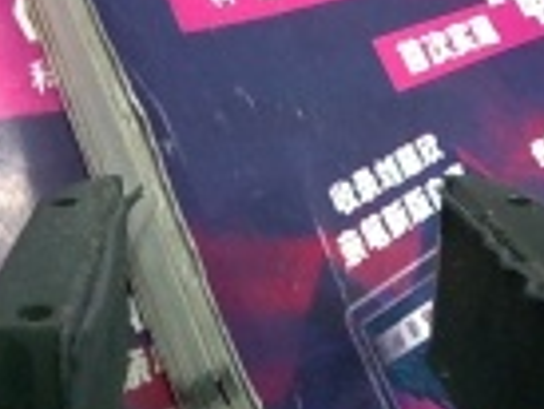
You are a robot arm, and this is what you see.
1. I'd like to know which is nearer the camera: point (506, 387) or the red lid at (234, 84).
This image doesn't seem to have a red lid in it.
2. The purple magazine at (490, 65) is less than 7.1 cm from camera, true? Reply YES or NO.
NO.
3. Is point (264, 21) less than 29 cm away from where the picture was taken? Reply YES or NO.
YES.
